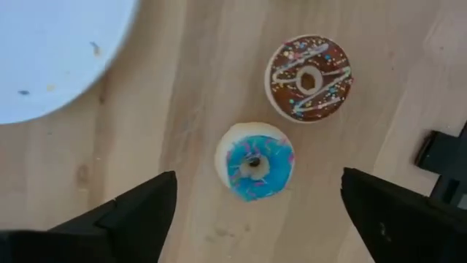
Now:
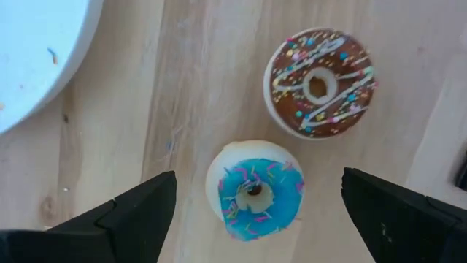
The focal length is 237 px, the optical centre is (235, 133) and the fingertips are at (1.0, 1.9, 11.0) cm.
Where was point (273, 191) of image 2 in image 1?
[270, 162]
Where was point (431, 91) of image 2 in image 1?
[398, 88]
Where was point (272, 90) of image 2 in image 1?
[271, 81]
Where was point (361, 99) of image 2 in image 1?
[340, 92]
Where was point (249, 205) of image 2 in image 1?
[249, 174]
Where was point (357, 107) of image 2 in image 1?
[336, 97]
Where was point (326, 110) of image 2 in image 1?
[313, 99]
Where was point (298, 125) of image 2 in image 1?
[290, 110]
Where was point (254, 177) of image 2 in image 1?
[255, 150]
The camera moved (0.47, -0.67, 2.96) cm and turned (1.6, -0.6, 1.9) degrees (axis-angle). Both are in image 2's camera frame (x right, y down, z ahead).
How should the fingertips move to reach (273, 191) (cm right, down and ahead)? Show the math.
In image 1: (270, 162)
Lens distortion: small
With the camera's turn undone = (270, 162) rotated by (-1.6, 0.6, -1.9) degrees = (274, 168)
Disparity in y = 168 - 191 = -23 px
Pixels from centre = 168 - 133 = 35 px
Depth = (focal length * move down - pixels from centre * move ahead) / disparity = (237 * (-0.67) - 35 * 2.96) / (-23) = (-158.79 - 103.6) / (-23) = -262.39 / (-23) = 11.4 cm
Right of the camera = (x - centre x) * depth / focal length = (273 - 235) * 11.4 / 237 = 1.8 cm
Down from the camera = (y - centre y) * depth / focal length = (191 - 133) * 11.4 / 237 = 2.8 cm
Offset = (right, down, depth) - fingertips = (1.8, 2.8, 11.4) - (1.0, 1.9, 11.0) = (0.8, 0.9, 0.4) cm
Would closing now pinch that exact spot? yes
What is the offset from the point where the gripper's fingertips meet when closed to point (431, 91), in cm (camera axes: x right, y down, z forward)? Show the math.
In image 1: (398, 88)
Lens distortion: small
With the camera's turn undone = (398, 88) rotated by (-1.6, 0.6, -1.9) degrees = (399, 89)
Disparity in x = 399 - 431 = -32 px
Pixels from centre = 399 - 235 = 164 px
Depth = (focal length * move right - pixels from centre * move ahead) / disparity = (237 * 0.47 - 164 * 2.96) / (-32) = (111.39 - 485.44) / (-32) = -374.05 / (-32) = 11.7 cm
Right of the camera = (x - centre x) * depth / focal length = (431 - 235) * 11.7 / 237 = 9.7 cm
Down from the camera = (y - centre y) * depth / focal length = (91 - 133) * 11.7 / 237 = -2.1 cm
Offset = (right, down, depth) - fingertips = (9.7, -2.1, 11.7) - (1.0, 1.9, 11.0) = (8.7, -4.0, 0.7) cm
Would closing now pinch that exact spot? no
